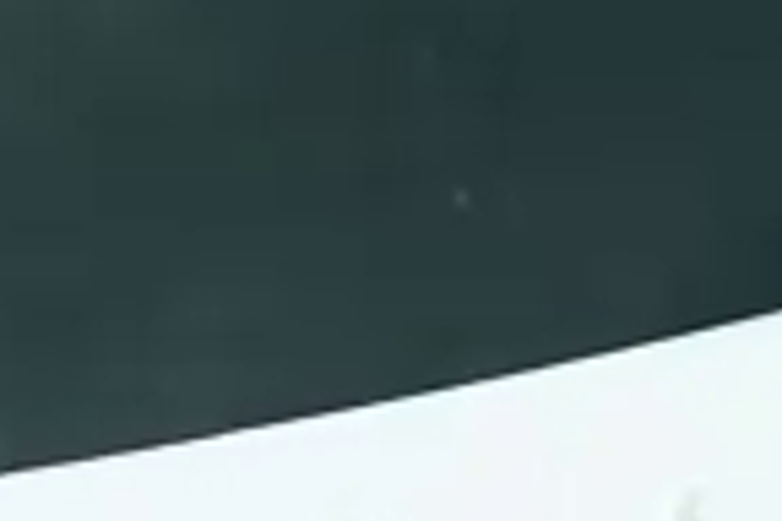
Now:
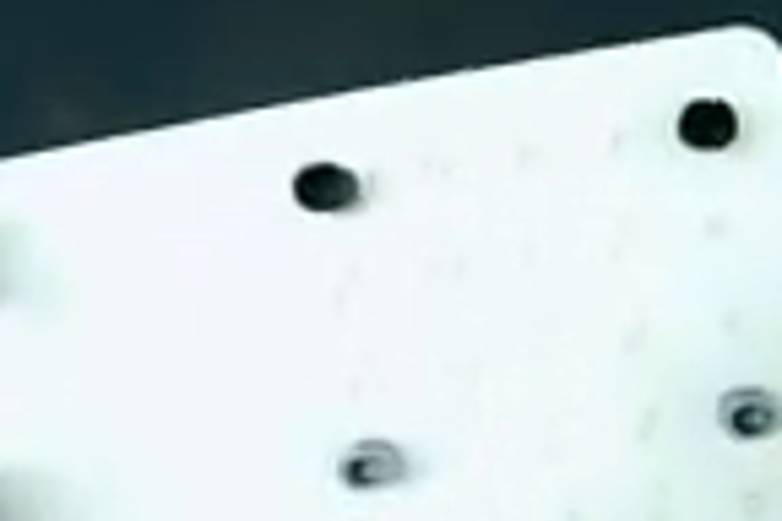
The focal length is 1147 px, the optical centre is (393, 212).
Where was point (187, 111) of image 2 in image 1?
[149, 431]
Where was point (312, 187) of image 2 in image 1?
out of view
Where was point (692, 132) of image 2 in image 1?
out of view
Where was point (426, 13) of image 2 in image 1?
[527, 244]
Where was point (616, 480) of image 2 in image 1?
out of view
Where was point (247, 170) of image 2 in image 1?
out of view
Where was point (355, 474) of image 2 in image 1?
out of view
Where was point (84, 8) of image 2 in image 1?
out of view
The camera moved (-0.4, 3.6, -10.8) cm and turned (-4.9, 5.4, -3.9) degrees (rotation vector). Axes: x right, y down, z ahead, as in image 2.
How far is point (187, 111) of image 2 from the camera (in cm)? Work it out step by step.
In image 1: (149, 431)
Lens distortion: small
Without the rotation = (149, 431) rotated by (4.9, -5.4, 3.9) degrees = (26, 314)
Shift in y = 314 - 111 = 203 px
Pixels from centre = 314 - 212 = 102 px
Depth = (focal length * move down - pixels from centre * move ahead) / shift = (1147 * 3.6 - 102 * (-10.8)) / 203 = (4129.2 - (-1101.6)) / 203 = 5230.8 / 203 = 25.8 cm
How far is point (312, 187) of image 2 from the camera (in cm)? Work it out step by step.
In image 1: out of view, so can't triangulate
Estimated depth ~ 24.5 cm
